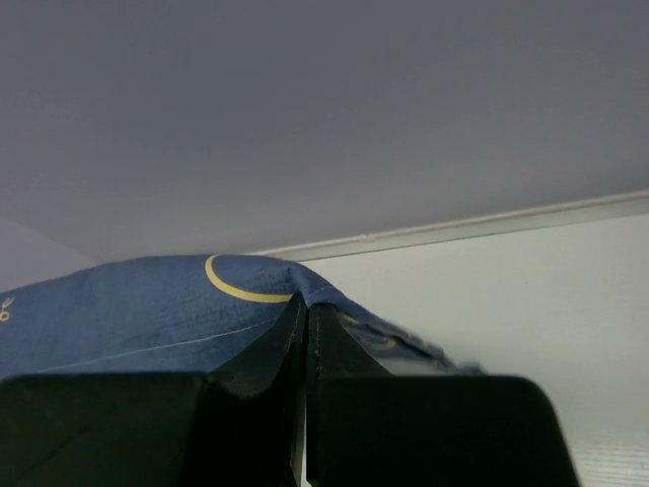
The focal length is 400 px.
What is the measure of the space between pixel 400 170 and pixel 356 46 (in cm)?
18.7

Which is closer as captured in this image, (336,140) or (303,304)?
(303,304)

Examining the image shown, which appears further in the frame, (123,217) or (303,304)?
(123,217)

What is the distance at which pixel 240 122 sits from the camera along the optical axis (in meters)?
0.479

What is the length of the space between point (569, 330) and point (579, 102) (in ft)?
0.840

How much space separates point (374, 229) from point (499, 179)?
215 millimetres

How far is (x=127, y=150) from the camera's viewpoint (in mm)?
559

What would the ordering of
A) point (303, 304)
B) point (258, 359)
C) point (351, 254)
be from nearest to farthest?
point (258, 359) < point (303, 304) < point (351, 254)

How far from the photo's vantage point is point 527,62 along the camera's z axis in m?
0.361

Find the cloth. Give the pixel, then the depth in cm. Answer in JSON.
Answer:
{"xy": [131, 304], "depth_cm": 22.1}

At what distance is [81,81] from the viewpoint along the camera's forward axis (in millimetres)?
454

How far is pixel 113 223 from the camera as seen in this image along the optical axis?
0.772m

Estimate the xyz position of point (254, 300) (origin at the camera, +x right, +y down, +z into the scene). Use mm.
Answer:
(-31, 23, 170)

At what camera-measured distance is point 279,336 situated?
0.319 ft

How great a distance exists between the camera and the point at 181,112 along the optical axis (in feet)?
1.566

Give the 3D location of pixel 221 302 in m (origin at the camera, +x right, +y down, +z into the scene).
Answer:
(-0.048, 0.026, 0.182)

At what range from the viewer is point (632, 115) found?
395 mm
